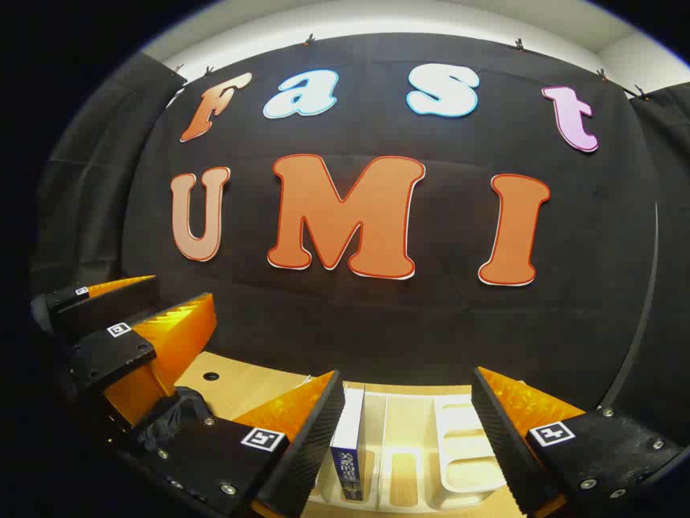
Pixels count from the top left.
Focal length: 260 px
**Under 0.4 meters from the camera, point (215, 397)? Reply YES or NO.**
NO

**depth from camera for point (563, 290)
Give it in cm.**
around 47.6 centimeters

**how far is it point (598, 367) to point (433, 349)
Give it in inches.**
around 25.7 inches

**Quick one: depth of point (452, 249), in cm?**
around 51.7 centimeters

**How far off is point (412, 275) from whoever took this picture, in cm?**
around 54.3 centimeters

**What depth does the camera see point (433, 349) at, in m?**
around 0.577 meters

